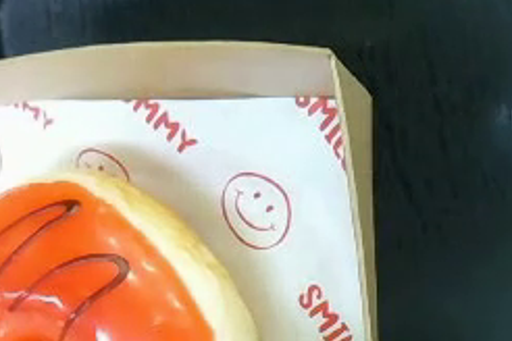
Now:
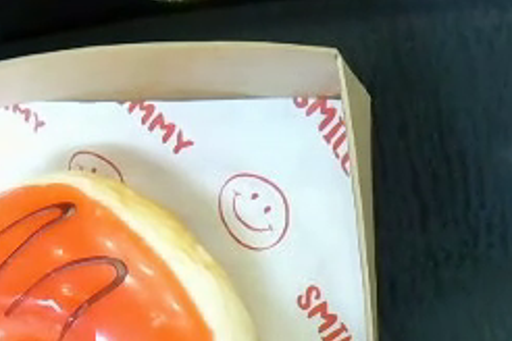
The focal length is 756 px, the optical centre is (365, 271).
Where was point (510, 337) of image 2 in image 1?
[503, 191]
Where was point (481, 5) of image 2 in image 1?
out of view
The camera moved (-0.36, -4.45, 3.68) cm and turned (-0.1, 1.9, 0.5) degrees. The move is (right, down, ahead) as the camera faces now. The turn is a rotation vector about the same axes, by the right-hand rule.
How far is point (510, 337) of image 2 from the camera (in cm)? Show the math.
Same point in image 1: (503, 191)
Lens distortion: small
Without the rotation = (503, 191) rotated by (0.1, -1.9, -0.5) degrees = (477, 189)
Disparity in y = 189 - 337 = -148 px
Pixels from centre = 189 - 271 = -82 px
Depth = (focal length * move down - pixels from centre * move ahead) / disparity = (756 * (-4.45) - (-82) * 3.68) / (-148) = (-3364.2 - (-301.76)) / (-148) = -3062.44 / (-148) = 20.7 cm
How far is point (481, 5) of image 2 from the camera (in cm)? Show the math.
Same point in image 1: out of view, so can't triangulate
Depth by eye: about 17.0 cm
